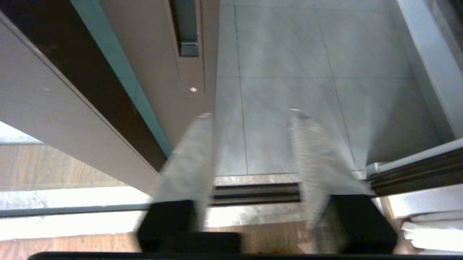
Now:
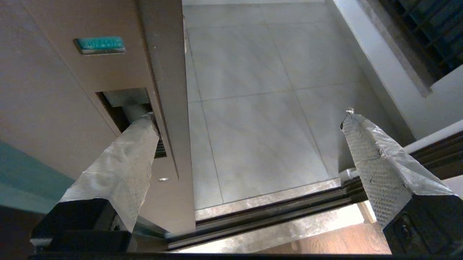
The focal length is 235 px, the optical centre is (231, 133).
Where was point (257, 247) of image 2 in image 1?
[273, 220]
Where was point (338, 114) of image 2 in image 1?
[375, 108]
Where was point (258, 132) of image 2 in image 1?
[290, 114]
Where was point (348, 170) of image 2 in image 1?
[376, 164]
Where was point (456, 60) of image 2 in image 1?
out of view
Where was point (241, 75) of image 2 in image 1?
[282, 56]
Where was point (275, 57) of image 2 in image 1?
[319, 43]
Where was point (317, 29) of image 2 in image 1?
[368, 18]
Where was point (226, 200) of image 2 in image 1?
[251, 172]
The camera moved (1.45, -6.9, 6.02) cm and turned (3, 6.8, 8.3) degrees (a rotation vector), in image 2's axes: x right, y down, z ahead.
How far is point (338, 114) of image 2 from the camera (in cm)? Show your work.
In image 1: (375, 108)
Lens distortion: small
With the camera's turn undone = (375, 108) rotated by (-3, -6.8, -8.3) degrees = (335, 104)
Disparity in y = 104 - 114 = -10 px
Pixels from centre = 104 - 133 = -29 px
Depth = (focal length * move down - pixels from centre * move ahead) / disparity = (235 * (-6.9) - (-29) * 6.02) / (-10) = (-1621.5 - (-174.58)) / (-10) = -1446.92 / (-10) = 144.7 cm
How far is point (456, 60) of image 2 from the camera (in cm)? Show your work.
In image 1: out of view, so can't triangulate
Depth ≈ 118.2 cm
